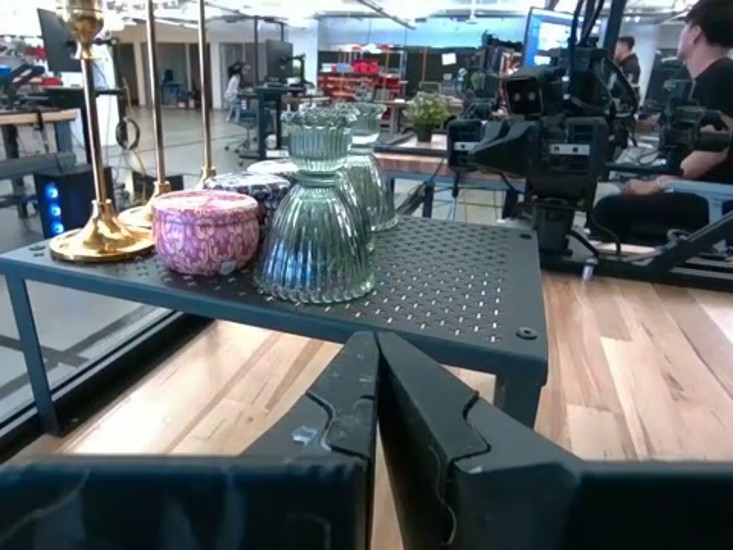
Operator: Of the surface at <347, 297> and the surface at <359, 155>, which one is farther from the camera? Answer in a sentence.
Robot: The surface at <359, 155> is further.
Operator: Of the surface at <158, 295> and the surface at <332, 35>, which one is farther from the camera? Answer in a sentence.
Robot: The surface at <332, 35> is further.
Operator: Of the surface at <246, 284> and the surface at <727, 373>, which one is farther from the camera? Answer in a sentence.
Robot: The surface at <727, 373> is further.
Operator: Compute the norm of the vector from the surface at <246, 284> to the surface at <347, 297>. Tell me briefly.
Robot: Around 5.7 centimeters, point to point.
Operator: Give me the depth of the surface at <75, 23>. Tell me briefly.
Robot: Looks like 26.8 centimeters.
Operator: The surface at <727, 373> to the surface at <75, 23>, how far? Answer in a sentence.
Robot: They're about 60.7 centimeters apart.
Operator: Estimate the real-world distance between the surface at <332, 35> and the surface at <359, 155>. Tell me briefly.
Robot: Approximately 363.2 centimeters.
